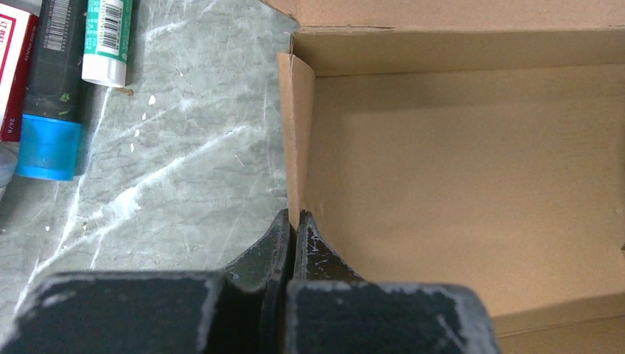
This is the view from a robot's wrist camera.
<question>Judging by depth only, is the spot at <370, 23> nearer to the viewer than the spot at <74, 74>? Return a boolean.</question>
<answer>True</answer>
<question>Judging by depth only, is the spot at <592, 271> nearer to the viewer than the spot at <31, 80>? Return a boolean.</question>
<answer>False</answer>
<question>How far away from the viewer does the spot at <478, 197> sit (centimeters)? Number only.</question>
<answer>20</answer>
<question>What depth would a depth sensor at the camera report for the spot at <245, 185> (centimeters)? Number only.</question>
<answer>19</answer>
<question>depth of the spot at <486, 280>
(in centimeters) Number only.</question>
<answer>21</answer>
